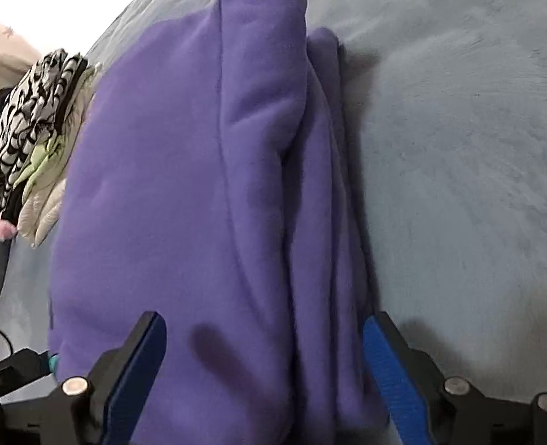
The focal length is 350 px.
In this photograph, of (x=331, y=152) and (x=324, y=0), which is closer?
(x=331, y=152)

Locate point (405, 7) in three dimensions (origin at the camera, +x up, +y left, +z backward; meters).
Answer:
(0.145, -0.089, -0.187)

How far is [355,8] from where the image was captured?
0.22 meters

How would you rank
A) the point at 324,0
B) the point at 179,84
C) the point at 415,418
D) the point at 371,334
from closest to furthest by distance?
1. the point at 415,418
2. the point at 371,334
3. the point at 179,84
4. the point at 324,0

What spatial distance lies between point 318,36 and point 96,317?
8.12 inches

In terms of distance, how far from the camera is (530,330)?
9.0 centimetres

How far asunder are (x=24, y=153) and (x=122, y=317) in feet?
1.52

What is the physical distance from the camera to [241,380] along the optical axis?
0.375 feet

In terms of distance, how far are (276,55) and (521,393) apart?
0.17 m

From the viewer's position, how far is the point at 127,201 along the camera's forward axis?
16.2 cm

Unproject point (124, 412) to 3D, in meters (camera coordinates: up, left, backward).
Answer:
(-0.047, 0.037, -0.070)

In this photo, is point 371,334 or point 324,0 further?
point 324,0

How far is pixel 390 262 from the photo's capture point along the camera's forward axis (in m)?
0.14

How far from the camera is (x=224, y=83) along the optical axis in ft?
0.49

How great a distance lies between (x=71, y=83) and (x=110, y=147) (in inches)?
17.81

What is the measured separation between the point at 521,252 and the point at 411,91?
0.338 ft

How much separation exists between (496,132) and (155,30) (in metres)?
0.22

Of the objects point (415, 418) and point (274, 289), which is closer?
point (415, 418)

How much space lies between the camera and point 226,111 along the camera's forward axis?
0.474 feet

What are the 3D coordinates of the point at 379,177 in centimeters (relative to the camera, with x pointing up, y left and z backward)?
(2.1, -5.0, -15.6)

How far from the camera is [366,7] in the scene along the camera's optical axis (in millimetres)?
211

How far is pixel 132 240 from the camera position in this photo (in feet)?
0.50

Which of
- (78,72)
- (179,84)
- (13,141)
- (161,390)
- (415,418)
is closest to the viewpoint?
(415,418)
